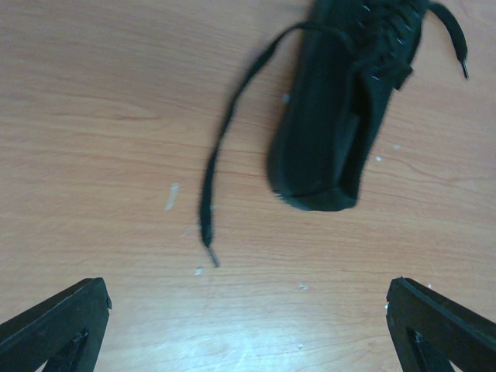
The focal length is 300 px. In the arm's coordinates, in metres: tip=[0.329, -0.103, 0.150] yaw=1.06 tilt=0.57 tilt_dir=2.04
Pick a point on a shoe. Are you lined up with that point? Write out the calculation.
Shoe: at (360, 43)
Where the gripper would land: (185, 239)
Error right in the image: about 0.122 m
Error up in the image: about 0.145 m
Image right, in the arm's axes = (cos(yaw), sin(yaw)) = (cos(1.06), sin(1.06)) = (0.489, 0.872)
Image up, in the arm's axes = (-sin(yaw), cos(yaw)) = (-0.872, 0.489)
Move = error right * image right + error up * image up = 0.122 * (0.489, 0.872) + 0.145 * (-0.872, 0.489) = (-0.067, 0.177) m
Goal = tip + move = (0.329, -0.103) + (-0.067, 0.177) = (0.262, 0.074) m
Distance to move = sqrt((-0.067)^2 + 0.177^2) = 0.189 m
Lined up (within 0.02 m)? 0.189 >= 0.02, so no
